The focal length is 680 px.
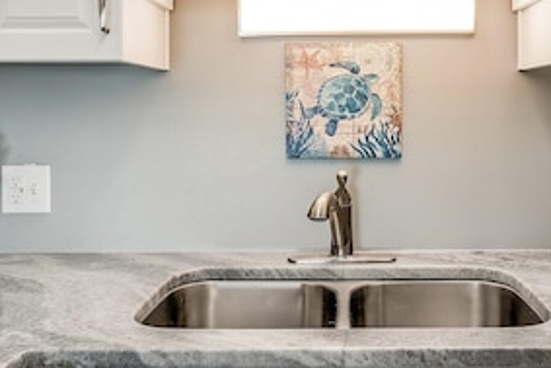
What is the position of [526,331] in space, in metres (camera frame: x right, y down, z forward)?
(0.45, 0.27, 1.22)

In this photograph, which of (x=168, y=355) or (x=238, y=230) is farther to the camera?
(x=238, y=230)

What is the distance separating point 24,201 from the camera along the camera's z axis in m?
1.92

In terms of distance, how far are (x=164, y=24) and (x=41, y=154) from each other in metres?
0.48

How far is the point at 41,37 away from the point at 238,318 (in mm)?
806

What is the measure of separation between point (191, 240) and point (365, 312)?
0.50 m

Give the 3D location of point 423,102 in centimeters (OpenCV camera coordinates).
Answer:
(40, -22, 180)

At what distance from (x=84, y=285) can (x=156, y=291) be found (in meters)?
0.16

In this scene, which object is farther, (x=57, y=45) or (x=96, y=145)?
(x=96, y=145)

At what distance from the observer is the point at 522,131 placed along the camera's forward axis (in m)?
1.78

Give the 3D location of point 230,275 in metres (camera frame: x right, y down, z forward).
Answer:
(-0.11, 0.22, 1.77)

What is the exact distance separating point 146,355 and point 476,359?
1.80 feet

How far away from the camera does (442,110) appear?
1.79 meters

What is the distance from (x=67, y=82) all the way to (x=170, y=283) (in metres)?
0.63

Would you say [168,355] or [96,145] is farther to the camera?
[96,145]

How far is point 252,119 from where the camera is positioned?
1.85m

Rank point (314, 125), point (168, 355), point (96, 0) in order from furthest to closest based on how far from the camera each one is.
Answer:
1. point (314, 125)
2. point (96, 0)
3. point (168, 355)

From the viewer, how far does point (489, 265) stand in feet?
5.52

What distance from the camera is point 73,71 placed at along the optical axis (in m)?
1.87

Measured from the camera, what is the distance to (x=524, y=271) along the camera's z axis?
161 centimetres

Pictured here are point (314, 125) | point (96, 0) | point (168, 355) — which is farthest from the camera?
point (314, 125)

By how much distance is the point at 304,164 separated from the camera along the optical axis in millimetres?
1852

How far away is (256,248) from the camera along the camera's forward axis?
1.88 m
